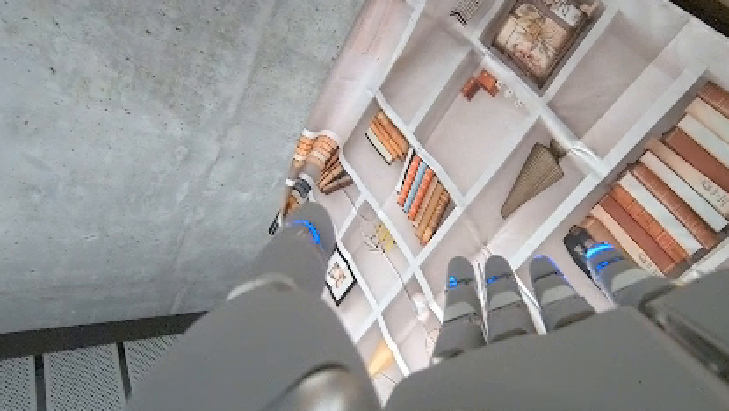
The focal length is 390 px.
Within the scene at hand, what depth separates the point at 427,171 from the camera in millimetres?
775

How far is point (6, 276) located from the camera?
112.3cm

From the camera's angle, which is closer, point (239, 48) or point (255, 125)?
point (239, 48)

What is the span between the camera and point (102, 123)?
98.1 cm

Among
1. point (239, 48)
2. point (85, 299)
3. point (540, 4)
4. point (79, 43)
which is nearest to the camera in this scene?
point (540, 4)

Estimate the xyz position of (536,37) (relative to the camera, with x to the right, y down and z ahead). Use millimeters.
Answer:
(282, -248, 623)

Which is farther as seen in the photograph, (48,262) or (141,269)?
(141,269)

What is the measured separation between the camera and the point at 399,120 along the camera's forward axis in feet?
2.69

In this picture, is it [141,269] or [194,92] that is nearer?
[194,92]

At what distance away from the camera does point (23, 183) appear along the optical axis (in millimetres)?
994

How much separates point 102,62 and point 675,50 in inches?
40.33

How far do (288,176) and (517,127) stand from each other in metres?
0.64

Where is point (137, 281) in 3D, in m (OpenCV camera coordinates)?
(-0.729, 0.238, 1.356)

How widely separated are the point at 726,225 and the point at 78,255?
4.732 feet

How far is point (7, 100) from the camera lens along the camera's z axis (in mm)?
876

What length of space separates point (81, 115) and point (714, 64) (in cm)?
115.3

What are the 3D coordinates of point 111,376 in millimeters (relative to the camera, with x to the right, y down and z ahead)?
(-790, 505, 1299)

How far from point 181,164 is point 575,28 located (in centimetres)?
99.9

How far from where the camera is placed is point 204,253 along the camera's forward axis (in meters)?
1.41

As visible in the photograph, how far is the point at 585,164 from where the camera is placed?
530 millimetres

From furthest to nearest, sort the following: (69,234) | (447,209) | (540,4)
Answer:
(69,234) → (447,209) → (540,4)

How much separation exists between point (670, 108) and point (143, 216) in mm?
1262

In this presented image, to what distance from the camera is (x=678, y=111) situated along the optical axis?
0.45 m
